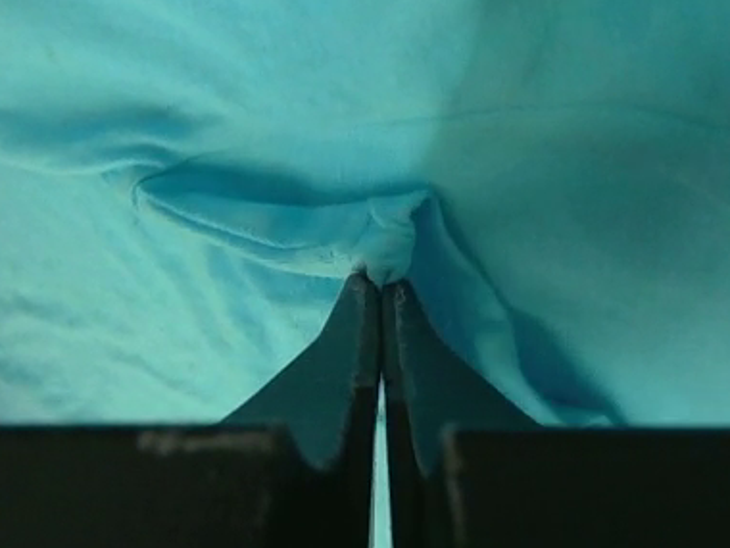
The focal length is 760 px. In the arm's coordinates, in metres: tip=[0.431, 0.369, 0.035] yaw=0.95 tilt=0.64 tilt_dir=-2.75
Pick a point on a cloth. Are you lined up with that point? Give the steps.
Cloth: at (588, 31)
Going straight down, the gripper lands at: (402, 270)
Gap right in the picture ≈ 0.030 m
Gap up in the picture ≈ 0.054 m
Picture right, in the arm's axes = (cos(yaw), sin(yaw)) = (cos(0.95), sin(0.95)) = (0.582, 0.813)
Picture up, in the arm's axes = (-sin(yaw), cos(yaw)) = (-0.813, 0.582)
Move = gap right × picture right + gap up × picture up = 0.030 × (0.582, 0.813) + 0.054 × (-0.813, 0.582) = (-0.026, 0.056) m
Target = tip + move = (0.431, 0.369) + (-0.026, 0.056) = (0.405, 0.425) m
Distance to move = √((-0.026)² + 0.056²) = 0.062 m
Lined up (within 0.02 m)? 0.062 ≥ 0.02, so no
